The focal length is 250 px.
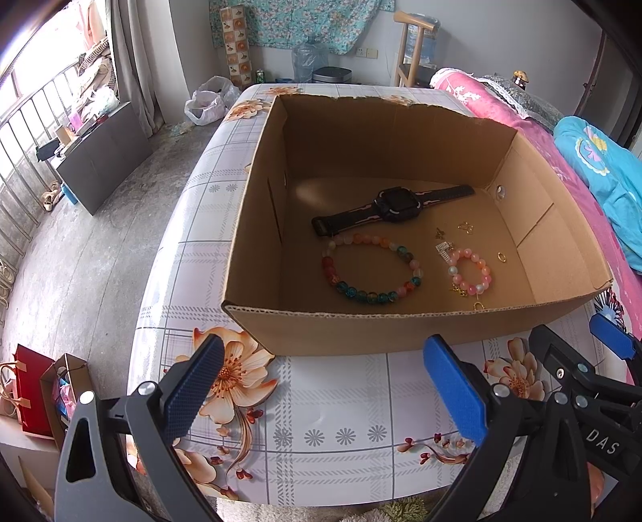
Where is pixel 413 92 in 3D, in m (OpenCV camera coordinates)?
(0.239, -0.461, 0.485)

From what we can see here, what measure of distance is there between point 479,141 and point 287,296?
11.19 inches

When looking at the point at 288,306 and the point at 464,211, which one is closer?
the point at 288,306

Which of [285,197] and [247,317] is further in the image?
[285,197]

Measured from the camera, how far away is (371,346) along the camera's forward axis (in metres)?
0.156

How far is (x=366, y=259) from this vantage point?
0.748 feet

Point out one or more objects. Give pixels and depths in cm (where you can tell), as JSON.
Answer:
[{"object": "red gift bag", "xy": [31, 389]}, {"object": "plastic bag", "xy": [209, 102], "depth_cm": 116.8}, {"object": "table", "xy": [341, 406], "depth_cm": 16.9}, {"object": "gold ring", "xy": [502, 257]}, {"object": "small pink bead bracelet", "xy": [484, 273]}, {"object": "large multicolour bead bracelet", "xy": [370, 299]}]

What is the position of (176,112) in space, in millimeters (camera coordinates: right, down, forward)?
(-1006, -1096, 1229)

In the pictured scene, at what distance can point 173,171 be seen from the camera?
3.330 ft

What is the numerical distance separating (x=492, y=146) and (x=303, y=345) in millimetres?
312

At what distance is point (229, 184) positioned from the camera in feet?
0.926

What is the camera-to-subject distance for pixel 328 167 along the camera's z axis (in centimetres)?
27.4

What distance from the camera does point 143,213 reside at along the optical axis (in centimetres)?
87.9

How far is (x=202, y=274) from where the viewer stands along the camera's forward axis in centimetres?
22.0

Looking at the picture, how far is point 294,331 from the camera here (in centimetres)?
11.8

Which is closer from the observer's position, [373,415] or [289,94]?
[373,415]

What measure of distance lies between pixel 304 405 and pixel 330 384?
2.6 cm

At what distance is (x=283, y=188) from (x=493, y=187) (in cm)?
28.8
